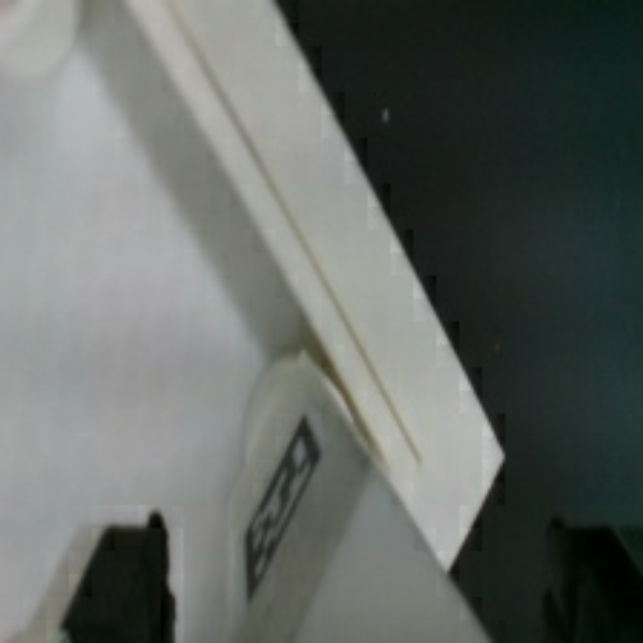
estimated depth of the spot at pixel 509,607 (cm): 17.9
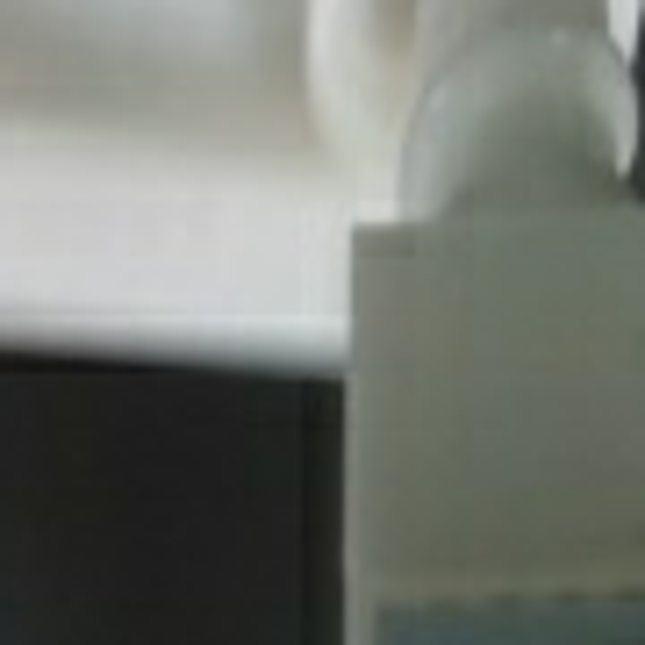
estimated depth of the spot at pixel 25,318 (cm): 24.0
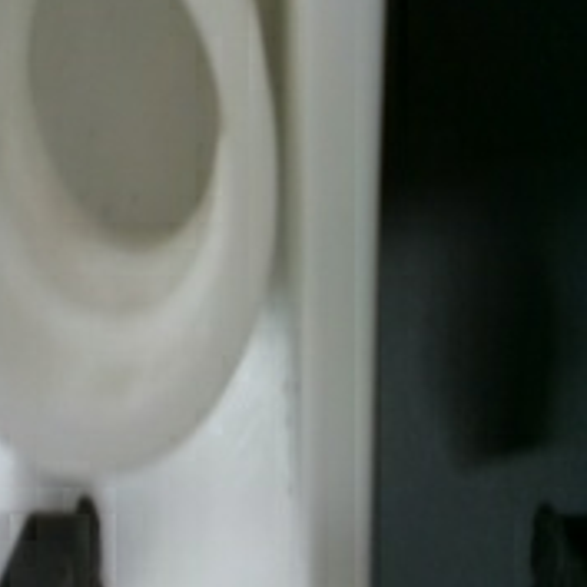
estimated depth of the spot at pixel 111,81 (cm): 7.6
